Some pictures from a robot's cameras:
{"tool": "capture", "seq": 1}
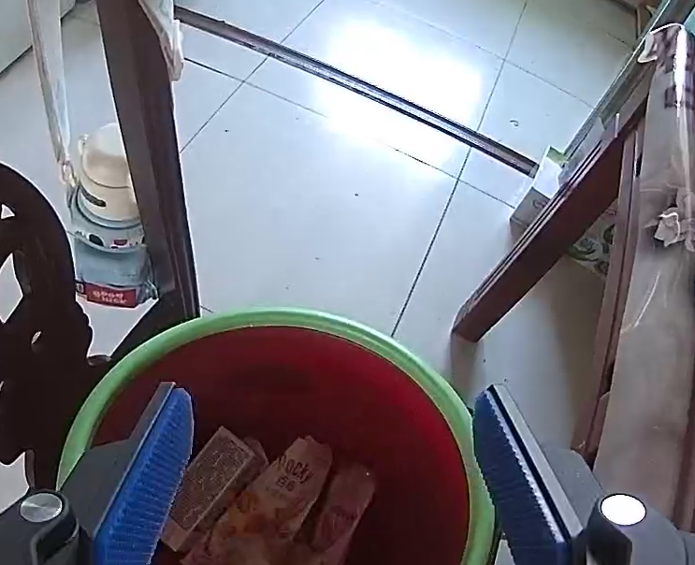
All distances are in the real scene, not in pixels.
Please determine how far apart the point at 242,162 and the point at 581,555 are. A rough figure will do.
1.25 metres
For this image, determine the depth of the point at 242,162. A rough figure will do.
1.25 metres
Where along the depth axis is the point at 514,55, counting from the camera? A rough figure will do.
1.70 metres
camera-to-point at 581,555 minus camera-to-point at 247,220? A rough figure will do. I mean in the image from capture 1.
-1.11 metres
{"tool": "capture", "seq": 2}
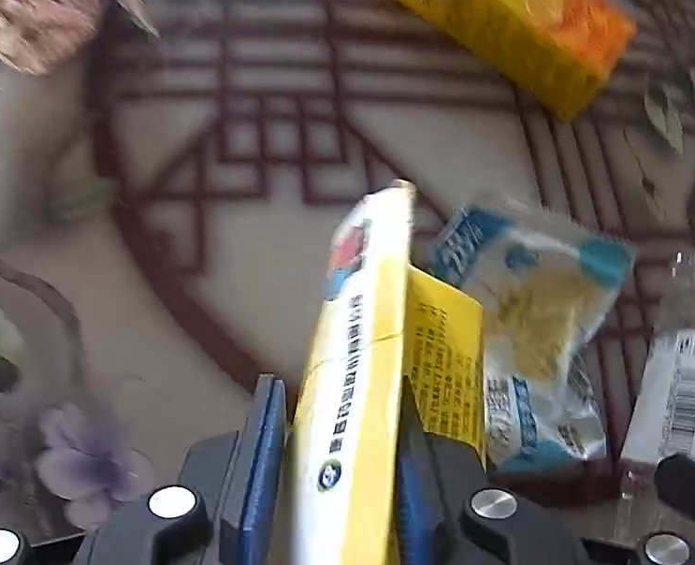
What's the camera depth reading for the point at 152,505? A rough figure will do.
0.08 metres
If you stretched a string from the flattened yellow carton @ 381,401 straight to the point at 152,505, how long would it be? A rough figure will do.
0.05 metres
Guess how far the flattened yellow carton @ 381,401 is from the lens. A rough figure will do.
0.10 metres
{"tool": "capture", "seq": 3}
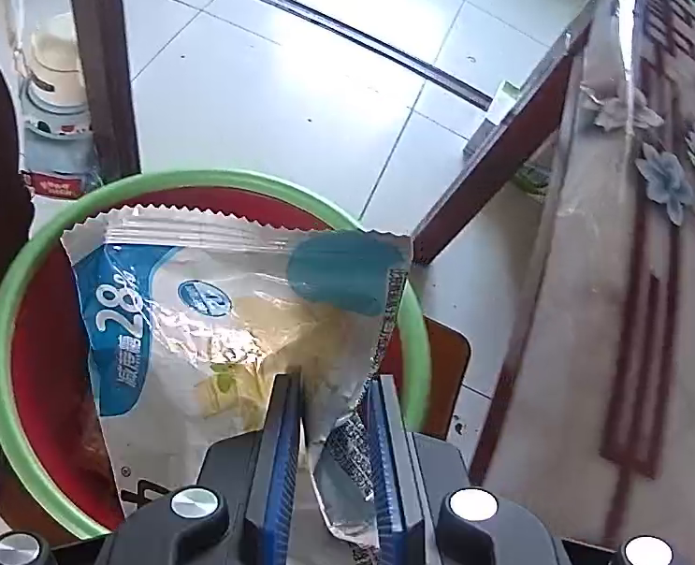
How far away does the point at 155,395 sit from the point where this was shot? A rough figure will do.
0.12 metres
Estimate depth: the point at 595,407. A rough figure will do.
0.27 metres
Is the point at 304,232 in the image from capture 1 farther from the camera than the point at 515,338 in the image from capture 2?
Yep
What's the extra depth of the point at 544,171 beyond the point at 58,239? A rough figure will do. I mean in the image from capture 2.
0.05 metres
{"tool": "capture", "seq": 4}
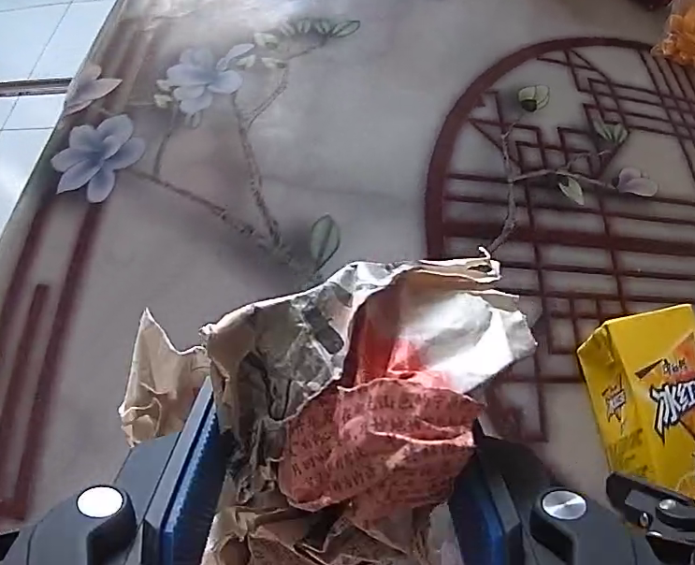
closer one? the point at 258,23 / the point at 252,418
The point at 252,418
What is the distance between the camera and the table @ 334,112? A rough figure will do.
0.35 metres
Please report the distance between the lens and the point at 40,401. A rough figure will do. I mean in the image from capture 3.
0.31 metres
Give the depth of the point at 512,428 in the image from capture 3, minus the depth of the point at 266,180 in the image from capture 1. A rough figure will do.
-0.96 metres
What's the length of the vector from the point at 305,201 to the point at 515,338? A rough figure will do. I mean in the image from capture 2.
0.09 metres
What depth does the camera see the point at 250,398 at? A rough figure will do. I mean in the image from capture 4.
0.10 metres
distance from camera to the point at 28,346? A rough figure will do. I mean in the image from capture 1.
0.34 metres
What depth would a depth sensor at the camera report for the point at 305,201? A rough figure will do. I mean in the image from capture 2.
0.22 metres
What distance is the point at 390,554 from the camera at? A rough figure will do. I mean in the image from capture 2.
0.09 metres
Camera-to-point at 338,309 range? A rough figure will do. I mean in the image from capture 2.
0.13 metres
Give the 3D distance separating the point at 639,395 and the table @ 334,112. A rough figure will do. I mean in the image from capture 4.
0.24 metres
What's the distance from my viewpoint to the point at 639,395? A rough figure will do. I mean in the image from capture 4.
0.23 metres
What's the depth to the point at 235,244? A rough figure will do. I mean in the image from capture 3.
0.12 metres
